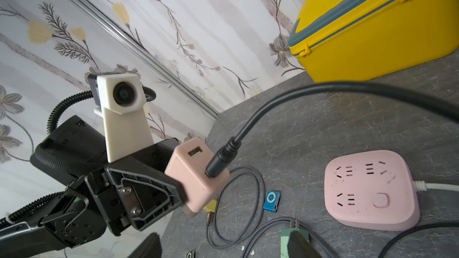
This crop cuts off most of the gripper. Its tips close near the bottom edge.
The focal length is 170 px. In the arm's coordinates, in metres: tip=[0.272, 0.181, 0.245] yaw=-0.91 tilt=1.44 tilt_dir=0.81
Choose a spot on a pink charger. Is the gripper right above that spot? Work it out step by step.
Pink charger: at (196, 177)
Going straight down, the gripper lands: below the image
Gap right in the image ≈ -0.004 m
Gap up in the image ≈ 0.036 m
Image right, in the arm's axes = (cos(yaw), sin(yaw)) = (cos(-0.91), sin(-0.91)) = (0.614, -0.790)
Image up, in the arm's axes = (-sin(yaw), cos(yaw)) = (0.790, 0.614)
Move = gap right * image right + gap up * image up = -0.004 * (0.614, -0.790) + 0.036 * (0.790, 0.614) = (0.026, 0.025) m
New position = tip + move = (0.272, 0.181) + (0.026, 0.025) = (0.298, 0.206) m
Length of the move = sqrt(0.026^2 + 0.025^2) = 0.036 m
Lined up (within 0.02 m)? 0.036 >= 0.02, so no
